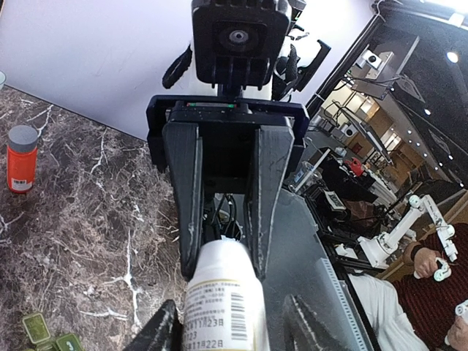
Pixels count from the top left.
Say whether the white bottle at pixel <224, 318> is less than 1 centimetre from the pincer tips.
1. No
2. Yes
1.

